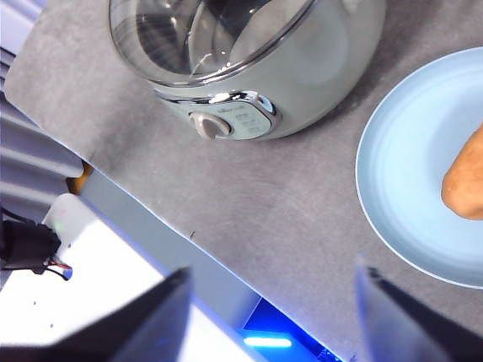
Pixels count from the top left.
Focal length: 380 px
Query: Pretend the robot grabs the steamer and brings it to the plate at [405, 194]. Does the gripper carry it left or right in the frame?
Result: right
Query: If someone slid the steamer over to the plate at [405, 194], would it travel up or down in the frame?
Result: down
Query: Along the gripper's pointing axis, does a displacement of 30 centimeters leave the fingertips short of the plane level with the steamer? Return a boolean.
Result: false
